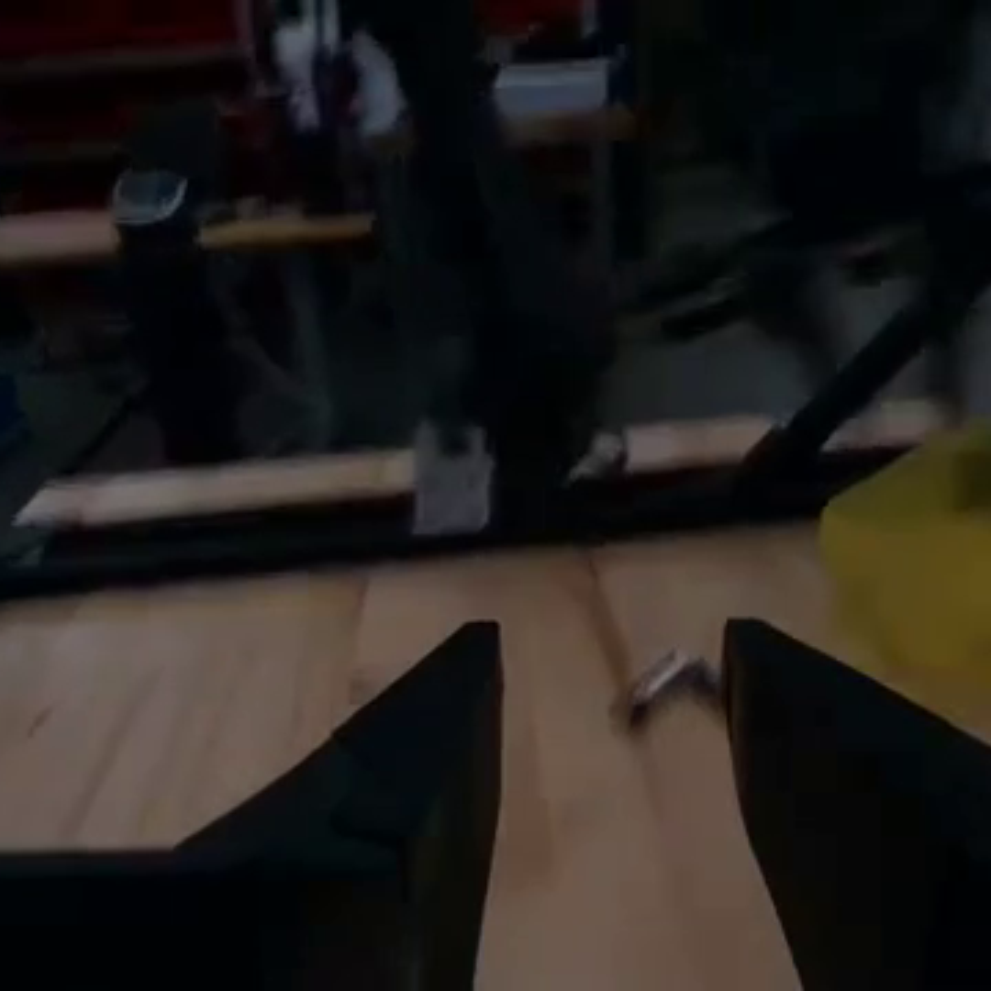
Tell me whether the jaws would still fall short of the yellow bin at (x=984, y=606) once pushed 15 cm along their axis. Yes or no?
Yes
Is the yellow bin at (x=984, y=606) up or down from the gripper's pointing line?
Down
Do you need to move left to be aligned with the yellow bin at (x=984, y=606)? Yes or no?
No
